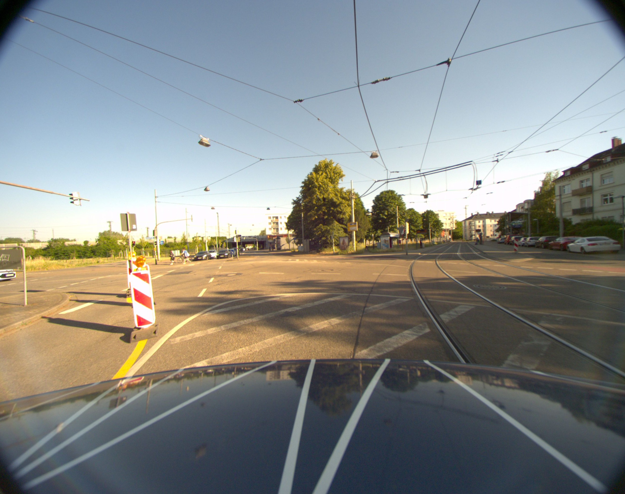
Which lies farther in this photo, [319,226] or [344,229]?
[344,229]

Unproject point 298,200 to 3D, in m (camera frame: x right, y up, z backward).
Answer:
(-2.76, 8.89, -39.75)

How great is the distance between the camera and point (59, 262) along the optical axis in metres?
28.9

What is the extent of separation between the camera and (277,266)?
636 inches

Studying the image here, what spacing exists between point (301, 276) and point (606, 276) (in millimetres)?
11997

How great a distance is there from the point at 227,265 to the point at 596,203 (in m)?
61.5

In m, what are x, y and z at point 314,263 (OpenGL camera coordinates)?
(0.09, -1.13, -17.59)

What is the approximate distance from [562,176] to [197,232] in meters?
85.9

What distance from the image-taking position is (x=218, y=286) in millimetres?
9596

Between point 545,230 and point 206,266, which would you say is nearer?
point 206,266

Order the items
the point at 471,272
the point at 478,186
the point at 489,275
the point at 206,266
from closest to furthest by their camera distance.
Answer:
1. the point at 489,275
2. the point at 471,272
3. the point at 478,186
4. the point at 206,266

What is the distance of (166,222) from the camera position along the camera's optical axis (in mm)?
26999

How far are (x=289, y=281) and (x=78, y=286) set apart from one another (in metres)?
11.7

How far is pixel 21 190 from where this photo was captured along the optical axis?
11597mm

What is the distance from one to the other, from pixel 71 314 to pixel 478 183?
20.9 m

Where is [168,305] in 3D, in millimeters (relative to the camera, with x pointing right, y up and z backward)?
(-4502, -1748, -6803)

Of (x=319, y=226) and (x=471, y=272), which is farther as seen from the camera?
(x=319, y=226)

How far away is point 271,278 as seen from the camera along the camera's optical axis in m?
10.8

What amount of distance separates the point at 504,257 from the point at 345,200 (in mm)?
22697

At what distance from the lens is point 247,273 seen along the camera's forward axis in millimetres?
13136

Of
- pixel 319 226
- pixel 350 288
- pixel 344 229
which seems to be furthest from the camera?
pixel 344 229

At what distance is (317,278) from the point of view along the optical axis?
10.3m

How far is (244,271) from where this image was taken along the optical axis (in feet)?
47.2
